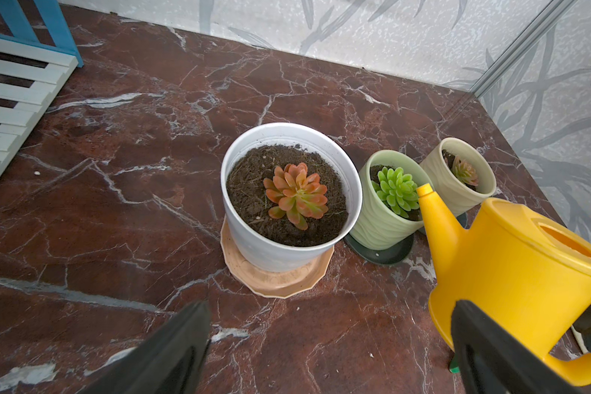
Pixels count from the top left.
To be in line with the white pot seen at <275, 257>, the fingertips should slide 4.3 centimeters left.
To be in line with the beige pot seen at <460, 198>, the fingertips should slide 19.3 centimeters right.
Measured along the approach axis, the fingertips are short of the white pot seen at <275, 257> by 9.5 centimeters.
